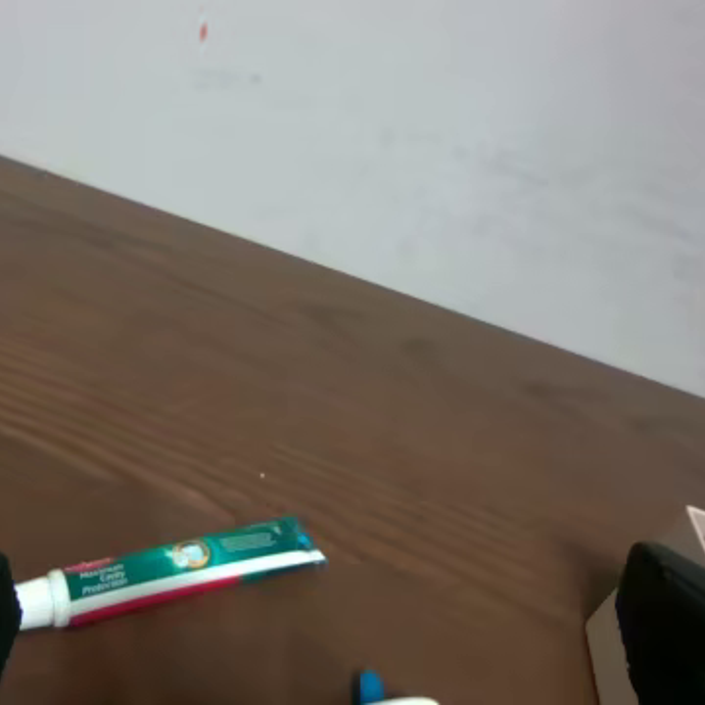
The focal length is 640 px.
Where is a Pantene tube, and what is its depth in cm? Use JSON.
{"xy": [104, 588], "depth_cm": 25.1}
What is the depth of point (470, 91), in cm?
51.2
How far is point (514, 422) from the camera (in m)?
0.48
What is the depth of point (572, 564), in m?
0.37
